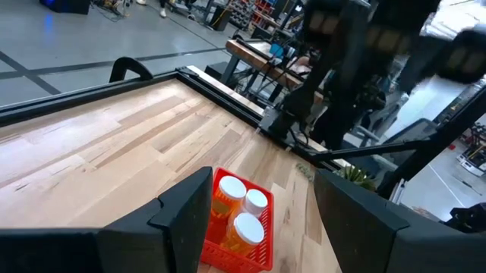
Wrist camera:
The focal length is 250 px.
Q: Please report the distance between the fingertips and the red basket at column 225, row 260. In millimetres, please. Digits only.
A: 253
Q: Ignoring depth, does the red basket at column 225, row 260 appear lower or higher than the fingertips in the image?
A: lower
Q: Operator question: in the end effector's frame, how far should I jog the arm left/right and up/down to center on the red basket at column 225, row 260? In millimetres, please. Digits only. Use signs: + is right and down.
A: (-36, 202)
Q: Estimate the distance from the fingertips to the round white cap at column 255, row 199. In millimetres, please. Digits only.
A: 284
